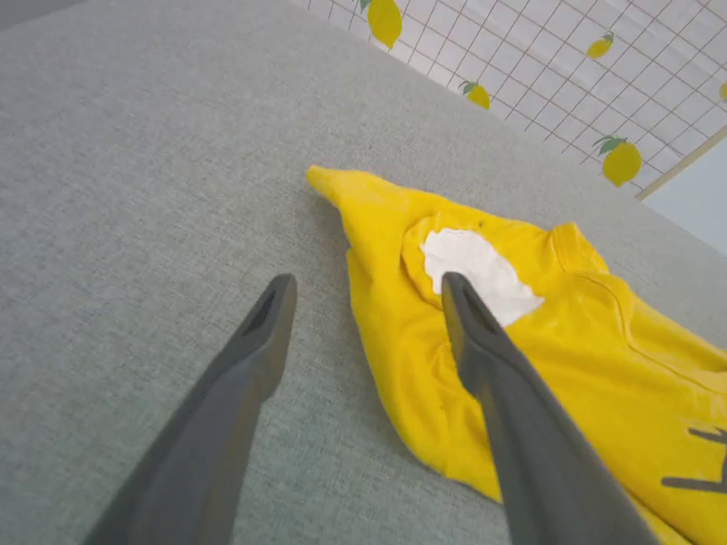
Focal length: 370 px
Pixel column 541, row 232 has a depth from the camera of 24.0 cm.
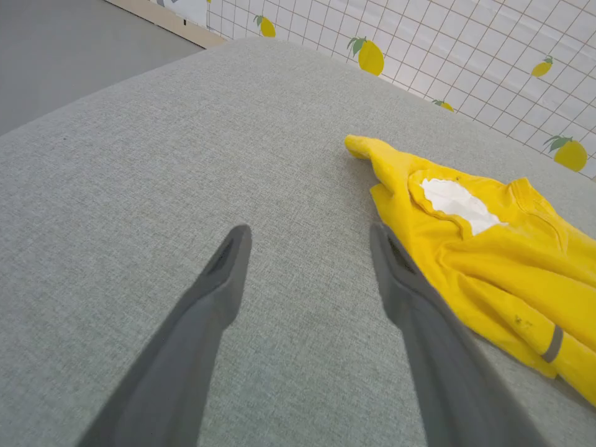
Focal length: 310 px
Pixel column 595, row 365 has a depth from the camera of 16.2 cm.
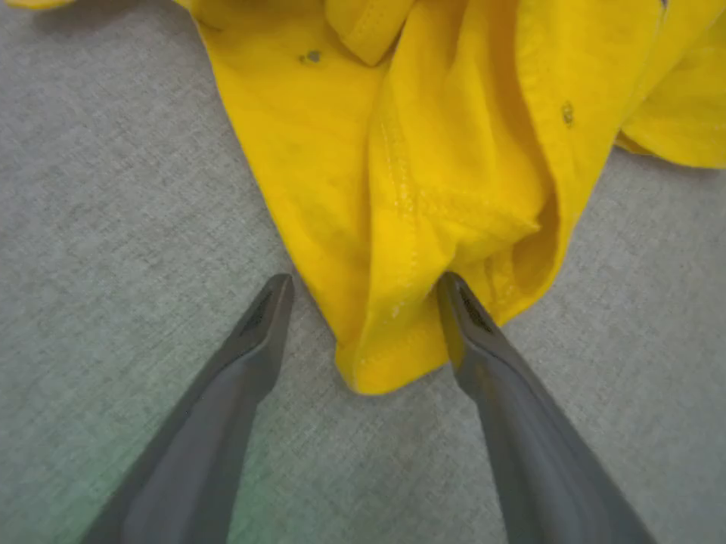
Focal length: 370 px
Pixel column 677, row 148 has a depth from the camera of 13.6 cm.
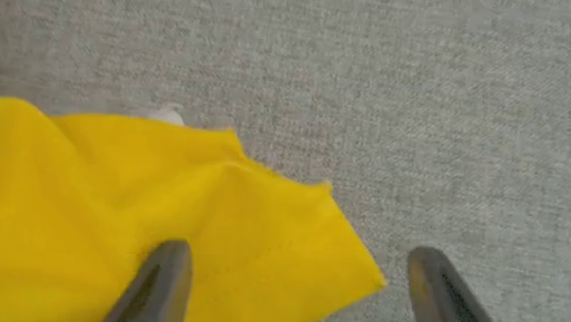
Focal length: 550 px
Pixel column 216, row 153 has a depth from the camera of 11.2 cm.
